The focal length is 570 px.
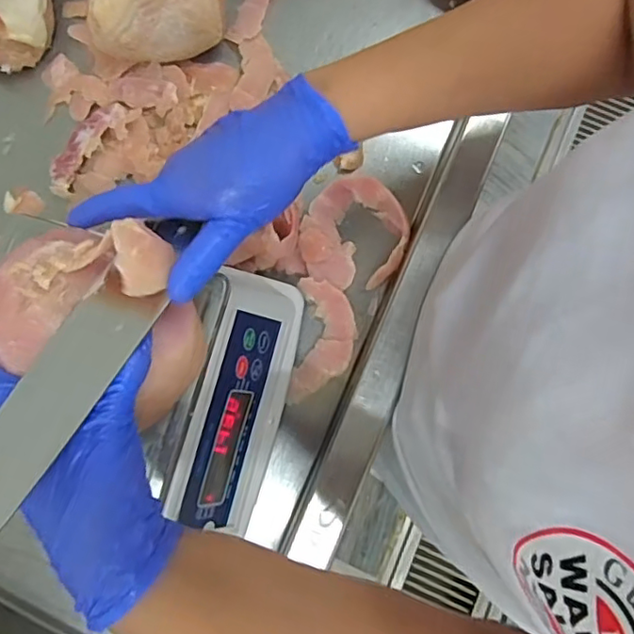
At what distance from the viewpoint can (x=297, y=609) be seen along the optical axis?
32.0 centimetres

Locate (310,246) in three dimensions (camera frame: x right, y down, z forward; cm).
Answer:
(-0.8, -7.2, 53.6)

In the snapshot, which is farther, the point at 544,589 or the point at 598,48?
the point at 598,48

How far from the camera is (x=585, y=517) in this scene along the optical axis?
0.234 m

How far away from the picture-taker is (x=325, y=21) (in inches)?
21.66

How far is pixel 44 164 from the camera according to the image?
0.549m

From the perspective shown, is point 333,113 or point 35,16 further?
point 35,16

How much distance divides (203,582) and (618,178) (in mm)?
274

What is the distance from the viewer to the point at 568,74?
1.058 ft

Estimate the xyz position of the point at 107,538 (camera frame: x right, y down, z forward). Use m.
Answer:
(-0.094, 0.092, 0.271)

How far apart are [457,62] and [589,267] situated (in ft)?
0.427

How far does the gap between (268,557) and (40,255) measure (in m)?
0.207

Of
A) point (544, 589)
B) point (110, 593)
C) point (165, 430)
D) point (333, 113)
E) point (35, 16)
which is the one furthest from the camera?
point (35, 16)

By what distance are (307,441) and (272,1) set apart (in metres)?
0.522

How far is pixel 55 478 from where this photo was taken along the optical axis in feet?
0.883

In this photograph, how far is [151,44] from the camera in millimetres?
498

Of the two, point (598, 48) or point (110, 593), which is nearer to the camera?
point (110, 593)

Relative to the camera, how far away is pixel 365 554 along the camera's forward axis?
1396mm

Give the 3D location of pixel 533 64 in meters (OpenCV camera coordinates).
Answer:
(0.125, -0.148, 0.313)

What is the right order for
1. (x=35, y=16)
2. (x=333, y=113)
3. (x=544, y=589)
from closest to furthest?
1. (x=544, y=589)
2. (x=333, y=113)
3. (x=35, y=16)

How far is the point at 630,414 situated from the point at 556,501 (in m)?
0.045

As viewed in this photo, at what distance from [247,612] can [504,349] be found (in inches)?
6.99

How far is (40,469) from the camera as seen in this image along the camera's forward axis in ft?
0.885
